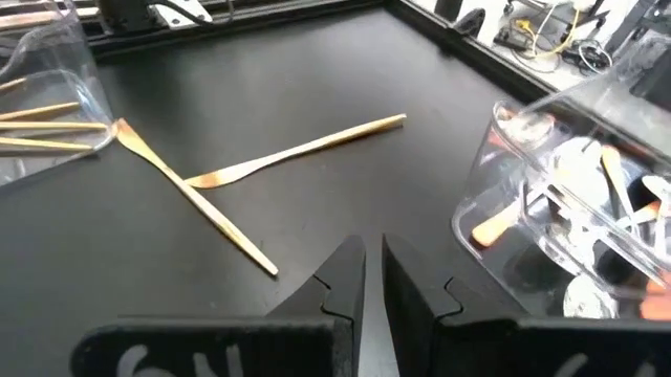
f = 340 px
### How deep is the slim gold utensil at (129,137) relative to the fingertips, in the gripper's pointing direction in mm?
212 mm.

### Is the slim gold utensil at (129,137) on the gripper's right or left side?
Left.

